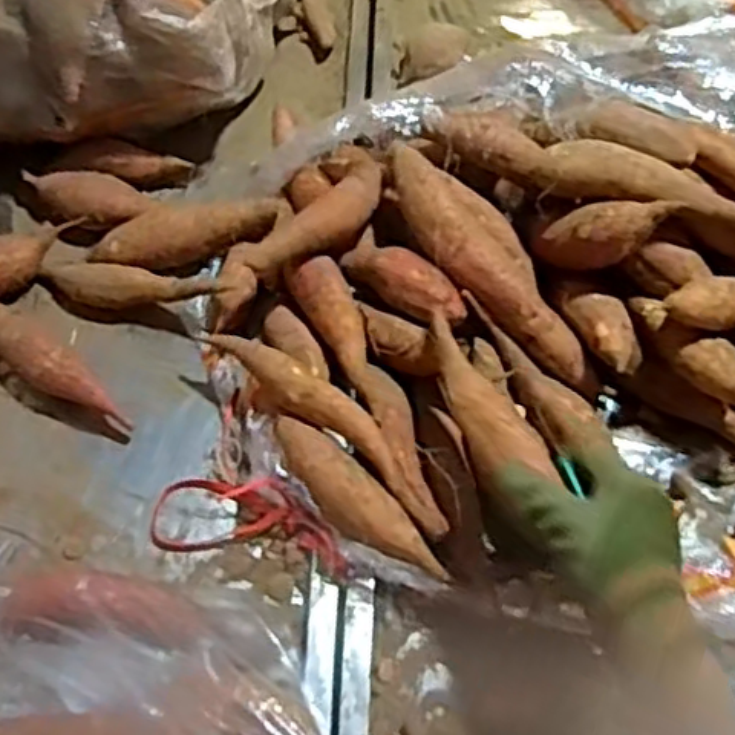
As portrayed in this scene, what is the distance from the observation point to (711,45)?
2.411 ft

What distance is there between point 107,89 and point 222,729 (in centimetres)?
52.2

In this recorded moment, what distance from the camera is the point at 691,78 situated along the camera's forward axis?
725 mm

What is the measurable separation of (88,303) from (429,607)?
14.51 inches

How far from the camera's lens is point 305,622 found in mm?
619

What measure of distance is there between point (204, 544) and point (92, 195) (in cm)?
32.7

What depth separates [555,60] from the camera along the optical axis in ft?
2.466

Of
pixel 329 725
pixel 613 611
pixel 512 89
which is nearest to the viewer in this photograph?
pixel 613 611

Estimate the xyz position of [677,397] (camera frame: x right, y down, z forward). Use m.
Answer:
(0.235, 0.019, 0.694)

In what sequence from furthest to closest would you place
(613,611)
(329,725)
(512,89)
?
1. (512,89)
2. (329,725)
3. (613,611)

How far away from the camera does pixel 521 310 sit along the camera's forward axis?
664mm

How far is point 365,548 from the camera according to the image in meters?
0.615

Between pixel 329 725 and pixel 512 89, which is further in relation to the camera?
pixel 512 89

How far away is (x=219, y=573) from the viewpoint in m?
0.653

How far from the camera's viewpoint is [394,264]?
69.4cm

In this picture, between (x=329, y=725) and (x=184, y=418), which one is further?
(x=184, y=418)

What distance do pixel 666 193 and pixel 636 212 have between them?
3.2cm

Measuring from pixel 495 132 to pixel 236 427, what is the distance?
0.998 feet

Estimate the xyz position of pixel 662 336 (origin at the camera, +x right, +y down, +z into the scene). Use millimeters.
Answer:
(222, -27, 685)

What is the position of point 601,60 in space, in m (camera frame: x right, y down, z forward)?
(0.201, -0.266, 0.752)

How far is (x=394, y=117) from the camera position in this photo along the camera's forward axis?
0.696 metres

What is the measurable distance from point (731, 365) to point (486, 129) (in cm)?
24.9
